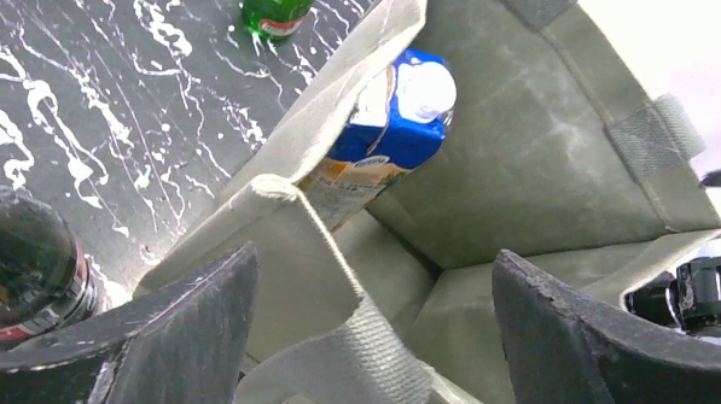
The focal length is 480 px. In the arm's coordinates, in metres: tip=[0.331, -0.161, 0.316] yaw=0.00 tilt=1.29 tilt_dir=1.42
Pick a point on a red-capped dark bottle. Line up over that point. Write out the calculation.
Red-capped dark bottle: at (50, 291)
Where the gripper would land: (208, 338)
Gap right in the image: about -0.098 m
Gap up in the image: about 0.000 m
Image right, in the arm's axes = (cos(yaw), sin(yaw)) = (cos(0.00), sin(0.00)) = (1.000, 0.000)
Image up, in the arm's axes = (-sin(yaw), cos(yaw)) = (0.000, 1.000)
Move = gap right * image right + gap up * image up = -0.098 * (1.000, 0.000) + 0.000 * (0.000, 1.000) = (-0.098, 0.000) m
New position = tip + move = (0.331, -0.161) + (-0.098, 0.000) = (0.233, -0.161) m
Length of the move = sqrt((-0.098)^2 + 0.000^2) = 0.098 m
Lined up to begin with (within 0.02 m)? 0.098 >= 0.02, so no
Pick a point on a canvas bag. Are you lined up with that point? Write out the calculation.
Canvas bag: at (562, 170)
Where the gripper would land: (208, 338)
Gap right in the image: about 0.176 m
Gap up in the image: about 0.099 m
Image right, in the arm's axes = (cos(yaw), sin(yaw)) = (cos(0.00), sin(0.00)) = (1.000, 0.000)
Image up, in the arm's axes = (-sin(yaw), cos(yaw)) = (0.000, 1.000)
Move = gap right * image right + gap up * image up = 0.176 * (1.000, 0.000) + 0.099 * (0.000, 1.000) = (0.176, 0.099) m
New position = tip + move = (0.331, -0.161) + (0.176, 0.099) = (0.507, -0.062) m
Length of the move = sqrt(0.176^2 + 0.099^2) = 0.202 m
Lined up (within 0.02 m)? 0.202 >= 0.02, so no
